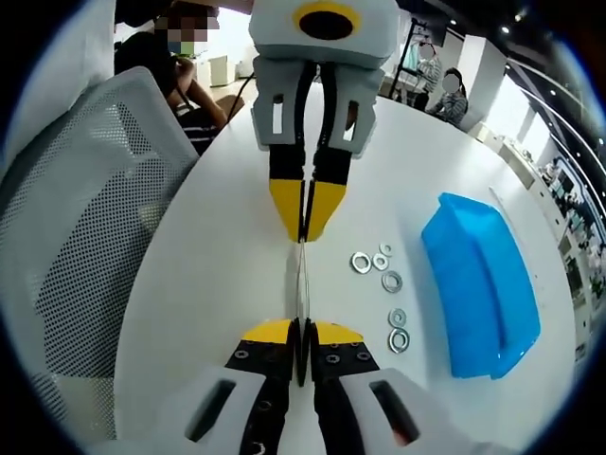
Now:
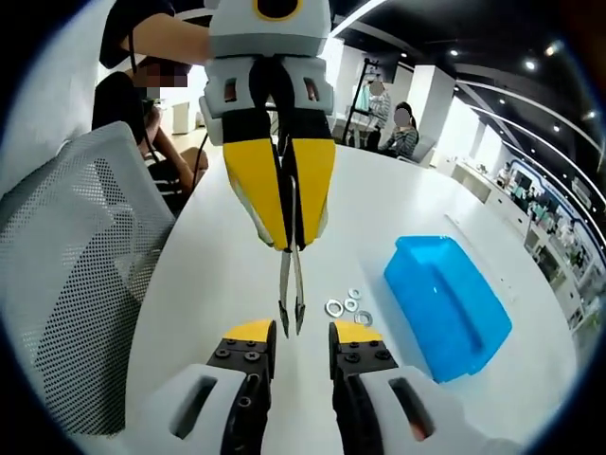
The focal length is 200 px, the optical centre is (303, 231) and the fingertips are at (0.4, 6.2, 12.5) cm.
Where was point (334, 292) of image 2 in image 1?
[363, 246]
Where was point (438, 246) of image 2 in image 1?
[483, 216]
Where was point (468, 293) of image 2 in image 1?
[505, 281]
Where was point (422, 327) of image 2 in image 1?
[453, 306]
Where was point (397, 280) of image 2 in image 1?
[435, 244]
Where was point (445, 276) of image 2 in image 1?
[485, 253]
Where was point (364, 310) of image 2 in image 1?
[394, 270]
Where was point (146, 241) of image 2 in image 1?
[166, 179]
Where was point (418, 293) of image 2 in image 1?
[454, 265]
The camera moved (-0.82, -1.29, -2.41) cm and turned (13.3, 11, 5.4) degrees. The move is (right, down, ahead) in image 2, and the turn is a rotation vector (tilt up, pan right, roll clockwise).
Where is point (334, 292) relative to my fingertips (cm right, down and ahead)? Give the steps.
Match in image 1: (363, 246)
Lens distortion: small
Without the rotation = (363, 246) rotated by (-13.3, -11, -5.4) degrees = (328, 289)
Parallax in x = 328 - 334 = -6 px, too small to triangulate
Depth ≈ 19.6 cm
Right of the camera ≈ 3.1 cm
Down from the camera ≈ 6.2 cm
From the fingertips = (right, down, depth) - fingertips = (3.1, 6.2, 19.6) - (0.4, 6.2, 12.5) = (2.7, 0.0, 7.1) cm
Between the fingers? no
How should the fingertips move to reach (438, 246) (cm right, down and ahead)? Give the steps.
Match in image 1: (483, 216)
Lens distortion: too large to triangulate
Depth ≈ 23.3 cm
Right of the camera ≈ 18.8 cm
Down from the camera ≈ 2.1 cm
From the fingertips = (right, down, depth) - fingertips = (18.8, 2.1, 23.3) - (0.4, 6.2, 12.5) = (18.4, -4.1, 10.8) cm
Between the fingers? no
